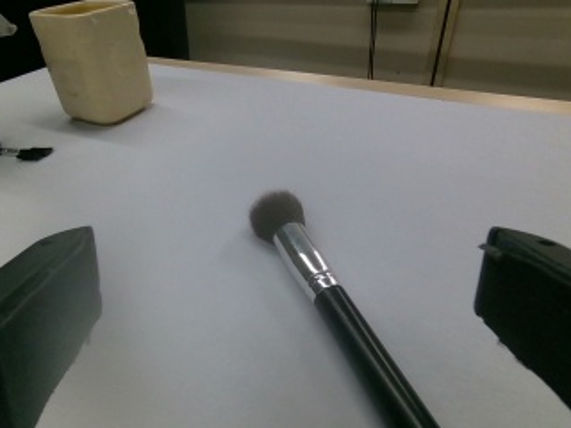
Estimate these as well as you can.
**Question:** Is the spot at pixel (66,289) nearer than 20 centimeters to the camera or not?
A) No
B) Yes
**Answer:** B

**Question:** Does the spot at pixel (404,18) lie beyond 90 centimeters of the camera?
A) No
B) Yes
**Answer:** B

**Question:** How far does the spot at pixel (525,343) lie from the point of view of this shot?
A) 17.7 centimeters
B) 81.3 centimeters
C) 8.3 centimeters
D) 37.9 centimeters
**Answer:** C

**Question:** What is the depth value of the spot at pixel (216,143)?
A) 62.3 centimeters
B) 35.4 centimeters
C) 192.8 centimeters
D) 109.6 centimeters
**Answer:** B

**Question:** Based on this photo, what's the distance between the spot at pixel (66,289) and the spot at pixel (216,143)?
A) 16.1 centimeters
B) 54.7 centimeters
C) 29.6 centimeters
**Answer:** C

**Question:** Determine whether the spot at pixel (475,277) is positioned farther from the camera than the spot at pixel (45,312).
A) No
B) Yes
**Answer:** B

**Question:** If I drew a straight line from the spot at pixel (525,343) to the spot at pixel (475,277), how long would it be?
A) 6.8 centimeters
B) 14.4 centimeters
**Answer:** B

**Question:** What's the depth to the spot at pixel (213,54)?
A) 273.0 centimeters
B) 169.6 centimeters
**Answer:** B

